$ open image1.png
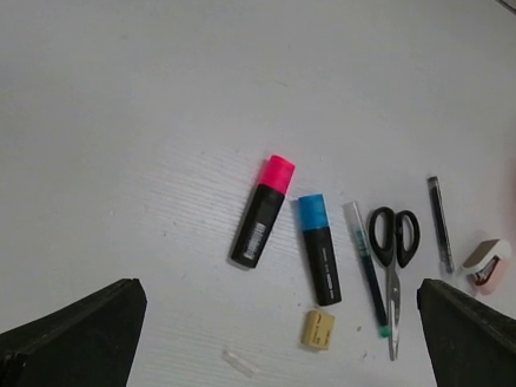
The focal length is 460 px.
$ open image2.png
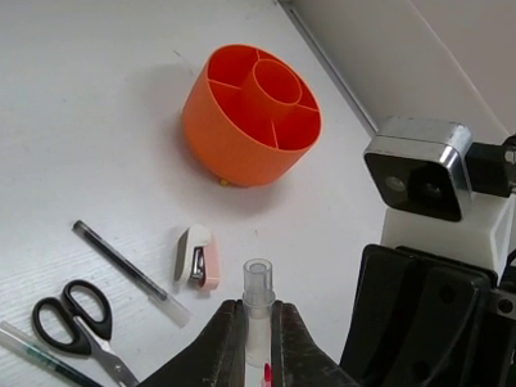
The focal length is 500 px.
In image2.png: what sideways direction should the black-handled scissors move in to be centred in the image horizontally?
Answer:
right
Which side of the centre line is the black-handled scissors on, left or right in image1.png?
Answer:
right
